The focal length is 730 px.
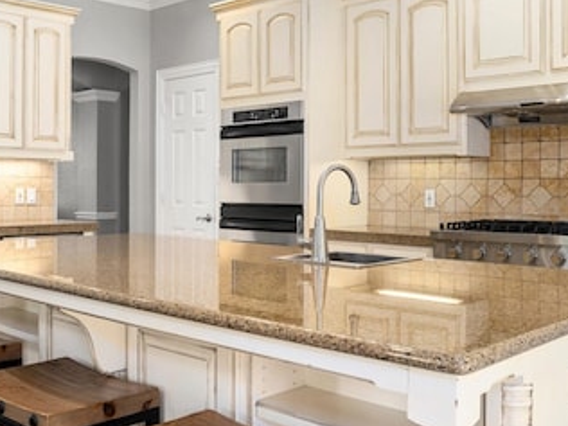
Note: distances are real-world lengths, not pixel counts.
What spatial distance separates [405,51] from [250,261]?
2.43 m

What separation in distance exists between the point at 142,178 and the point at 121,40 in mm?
1137

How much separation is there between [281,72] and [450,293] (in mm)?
3070

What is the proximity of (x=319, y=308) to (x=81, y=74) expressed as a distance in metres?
6.60

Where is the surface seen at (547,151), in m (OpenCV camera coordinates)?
(1.46, -0.34, 4.19)

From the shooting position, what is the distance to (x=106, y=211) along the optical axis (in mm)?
7392

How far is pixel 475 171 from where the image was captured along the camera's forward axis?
4.48 meters

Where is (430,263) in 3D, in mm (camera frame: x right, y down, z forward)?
(455, 157, 2338)

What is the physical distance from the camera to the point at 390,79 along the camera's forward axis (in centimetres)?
445

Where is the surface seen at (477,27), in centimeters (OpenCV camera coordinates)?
(105, -101, 407)

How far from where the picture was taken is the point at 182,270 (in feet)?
6.88

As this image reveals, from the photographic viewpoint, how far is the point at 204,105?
18.6ft

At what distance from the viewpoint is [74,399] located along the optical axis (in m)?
1.89

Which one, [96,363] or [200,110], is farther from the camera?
[200,110]

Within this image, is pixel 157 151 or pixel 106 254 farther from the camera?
pixel 157 151

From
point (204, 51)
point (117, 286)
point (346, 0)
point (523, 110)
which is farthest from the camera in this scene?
point (204, 51)

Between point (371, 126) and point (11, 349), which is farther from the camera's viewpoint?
point (371, 126)

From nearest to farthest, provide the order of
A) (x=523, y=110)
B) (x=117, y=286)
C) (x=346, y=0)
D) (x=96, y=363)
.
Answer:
(x=117, y=286), (x=96, y=363), (x=523, y=110), (x=346, y=0)

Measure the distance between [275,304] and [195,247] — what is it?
1.26 metres

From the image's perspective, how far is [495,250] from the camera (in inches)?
144

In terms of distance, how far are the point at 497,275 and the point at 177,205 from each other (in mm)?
4076

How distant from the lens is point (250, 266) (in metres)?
2.22

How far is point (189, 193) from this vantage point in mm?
5766
